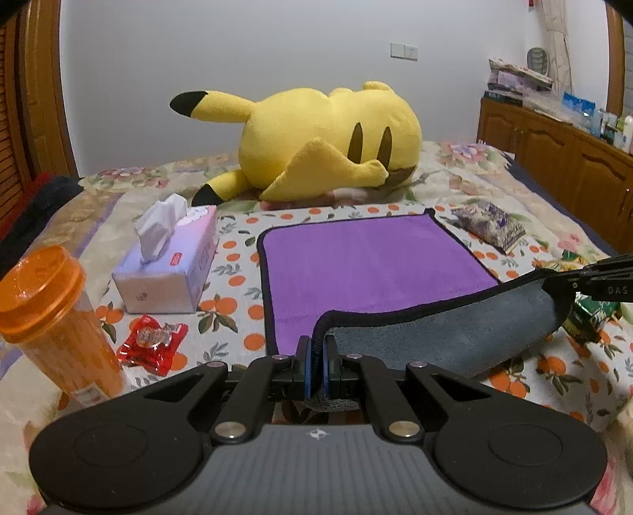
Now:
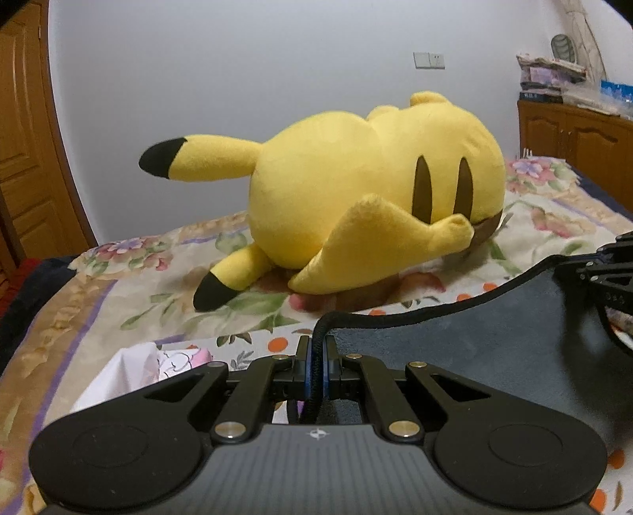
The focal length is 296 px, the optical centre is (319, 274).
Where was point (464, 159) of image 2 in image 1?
[388, 127]
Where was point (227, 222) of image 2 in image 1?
[212, 160]
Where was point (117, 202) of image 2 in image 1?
[104, 144]
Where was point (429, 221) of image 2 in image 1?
[358, 163]
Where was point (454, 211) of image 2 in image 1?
[375, 159]
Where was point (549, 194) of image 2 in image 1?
[475, 170]
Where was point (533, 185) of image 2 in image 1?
[463, 162]
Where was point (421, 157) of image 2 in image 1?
[359, 123]
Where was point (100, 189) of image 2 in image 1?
[89, 130]
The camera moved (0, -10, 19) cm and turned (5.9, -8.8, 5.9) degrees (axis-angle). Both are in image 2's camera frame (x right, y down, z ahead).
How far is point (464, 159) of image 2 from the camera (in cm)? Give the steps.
In image 1: (388, 127)
Lens distortion: too large to triangulate
Depth ≈ 32.6 cm
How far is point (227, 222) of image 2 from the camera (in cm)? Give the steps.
In image 1: (212, 160)
Lens distortion: too large to triangulate
Depth ≈ 66.4 cm
